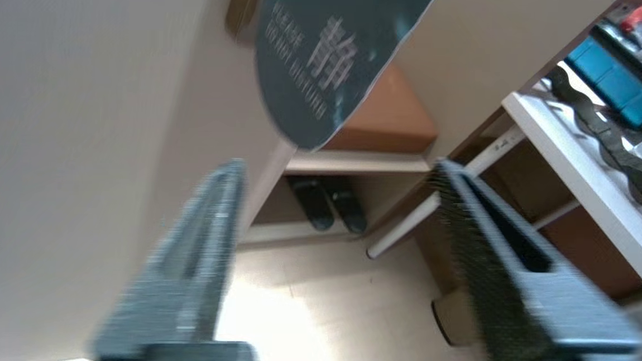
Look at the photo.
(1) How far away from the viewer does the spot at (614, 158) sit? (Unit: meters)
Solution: 0.763 m
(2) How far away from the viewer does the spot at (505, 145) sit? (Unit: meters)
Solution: 0.888 m
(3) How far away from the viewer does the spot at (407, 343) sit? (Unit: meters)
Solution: 1.185 m
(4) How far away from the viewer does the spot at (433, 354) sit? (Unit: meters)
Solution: 1.214 m
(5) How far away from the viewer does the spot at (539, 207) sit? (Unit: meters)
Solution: 1.925 m
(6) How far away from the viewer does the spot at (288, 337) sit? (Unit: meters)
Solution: 1.006 m
